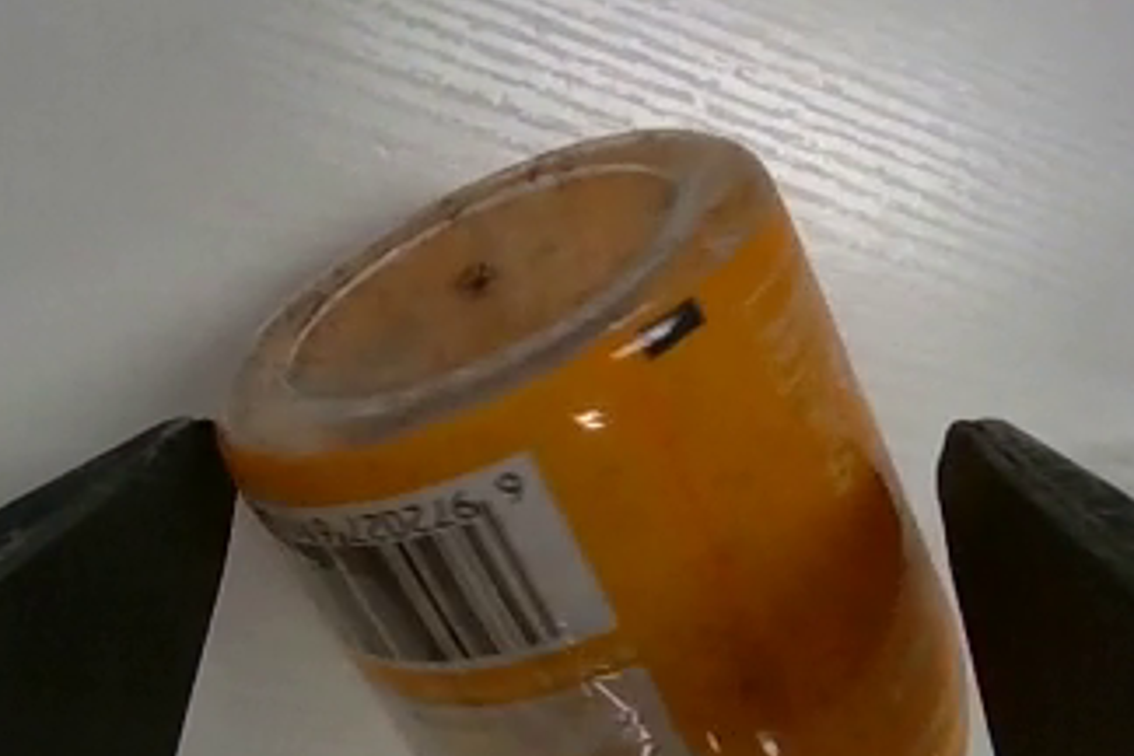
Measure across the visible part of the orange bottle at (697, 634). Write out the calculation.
True size ≈ 5.4 cm
Edge pixels: (417, 751), (918, 543)
Size in the image = √((918 - 417)² + (751 - 543)²) = 542 px
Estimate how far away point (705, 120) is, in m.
0.20
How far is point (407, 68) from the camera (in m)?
0.18
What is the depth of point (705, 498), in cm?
11.9
